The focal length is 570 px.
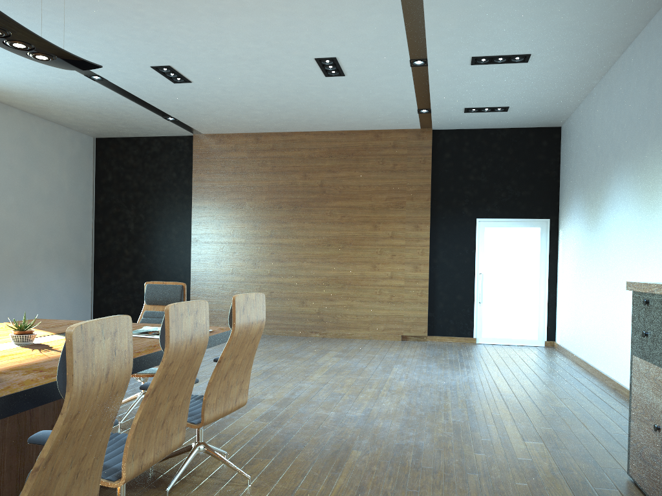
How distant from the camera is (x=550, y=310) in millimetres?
9671

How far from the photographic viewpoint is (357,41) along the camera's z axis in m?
6.16

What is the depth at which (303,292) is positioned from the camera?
34.1ft

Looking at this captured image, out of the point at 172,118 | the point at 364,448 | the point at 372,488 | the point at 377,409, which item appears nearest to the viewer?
the point at 372,488

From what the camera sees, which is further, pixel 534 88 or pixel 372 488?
pixel 534 88

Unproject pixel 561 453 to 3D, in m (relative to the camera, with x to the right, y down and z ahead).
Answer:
(1.63, 1.27, 4.04)

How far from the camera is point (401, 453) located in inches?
157

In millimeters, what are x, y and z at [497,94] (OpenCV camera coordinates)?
(2303, -2490, 7922)

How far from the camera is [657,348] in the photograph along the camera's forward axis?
3143 mm

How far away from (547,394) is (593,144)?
3532 mm

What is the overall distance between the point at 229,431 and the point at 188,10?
12.9 ft

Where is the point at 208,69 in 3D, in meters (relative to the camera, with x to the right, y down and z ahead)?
(-1.53, -2.56, 7.14)

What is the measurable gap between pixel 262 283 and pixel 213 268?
1004 millimetres

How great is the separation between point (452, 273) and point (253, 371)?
177 inches

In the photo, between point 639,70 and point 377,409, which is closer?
point 377,409

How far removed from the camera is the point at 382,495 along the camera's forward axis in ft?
10.6

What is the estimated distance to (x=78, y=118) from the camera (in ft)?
32.0

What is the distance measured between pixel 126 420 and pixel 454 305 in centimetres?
658

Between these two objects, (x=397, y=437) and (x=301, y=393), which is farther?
(x=301, y=393)

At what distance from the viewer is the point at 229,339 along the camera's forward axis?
315 cm

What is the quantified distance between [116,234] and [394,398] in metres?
7.62

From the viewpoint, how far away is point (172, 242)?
11.0 m

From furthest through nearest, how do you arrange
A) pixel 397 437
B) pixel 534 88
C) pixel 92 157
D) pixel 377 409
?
pixel 92 157, pixel 534 88, pixel 377 409, pixel 397 437
